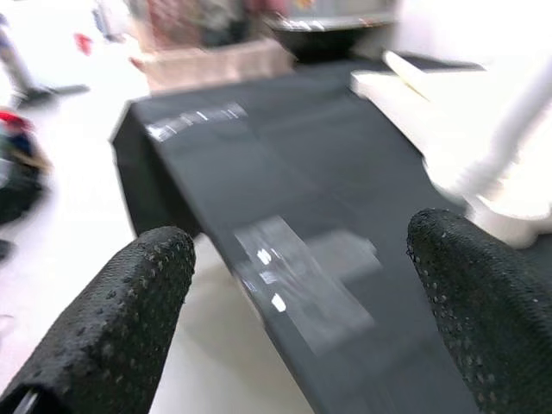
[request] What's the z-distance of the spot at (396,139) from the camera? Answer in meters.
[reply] Roughly 0.53 m.
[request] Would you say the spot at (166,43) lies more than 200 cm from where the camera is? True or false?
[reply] false
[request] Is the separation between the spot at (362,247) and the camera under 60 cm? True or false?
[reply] true
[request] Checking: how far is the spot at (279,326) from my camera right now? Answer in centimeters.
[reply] About 26 cm.
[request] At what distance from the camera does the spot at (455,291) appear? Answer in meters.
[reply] Roughly 0.08 m.
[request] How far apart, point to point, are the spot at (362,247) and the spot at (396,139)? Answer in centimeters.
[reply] Somewhere around 26 cm.
